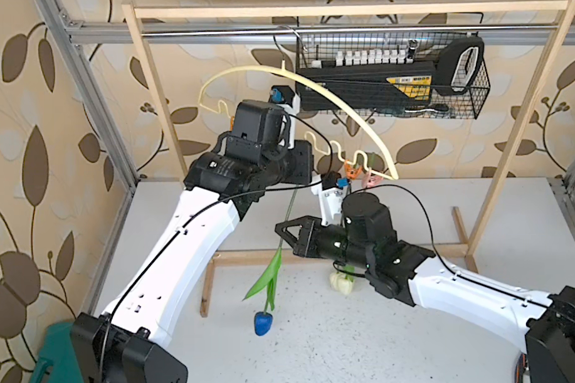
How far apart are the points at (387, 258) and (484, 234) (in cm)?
40.2
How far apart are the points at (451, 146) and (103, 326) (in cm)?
95.3
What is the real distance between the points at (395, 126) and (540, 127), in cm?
35.6
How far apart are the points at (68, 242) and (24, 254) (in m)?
0.136
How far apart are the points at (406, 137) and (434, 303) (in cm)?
62.8
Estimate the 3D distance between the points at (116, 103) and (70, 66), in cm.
13.2
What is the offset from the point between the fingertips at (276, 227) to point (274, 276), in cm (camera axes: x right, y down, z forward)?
-0.4, 8.6, -0.4
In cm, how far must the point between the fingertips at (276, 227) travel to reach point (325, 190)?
12.0
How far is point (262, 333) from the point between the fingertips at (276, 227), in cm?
19.1
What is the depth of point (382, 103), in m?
0.879
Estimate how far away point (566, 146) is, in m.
1.172
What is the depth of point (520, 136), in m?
0.785
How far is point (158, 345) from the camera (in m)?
0.466
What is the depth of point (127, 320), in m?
0.464
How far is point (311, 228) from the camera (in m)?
0.727
